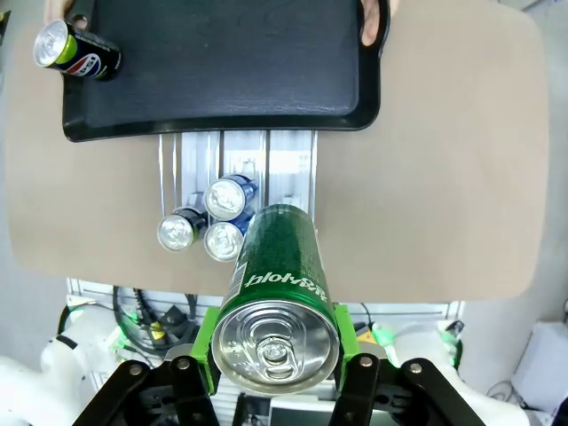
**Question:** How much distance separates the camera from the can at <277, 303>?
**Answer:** Around 107 millimeters.

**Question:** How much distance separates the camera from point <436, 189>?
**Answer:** Around 509 millimeters.

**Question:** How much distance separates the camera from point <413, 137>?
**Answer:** Around 493 millimeters.

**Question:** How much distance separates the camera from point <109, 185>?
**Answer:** Around 538 millimeters.

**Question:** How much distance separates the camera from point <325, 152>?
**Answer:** Around 506 millimeters.

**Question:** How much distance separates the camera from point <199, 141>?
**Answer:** Around 508 millimeters.

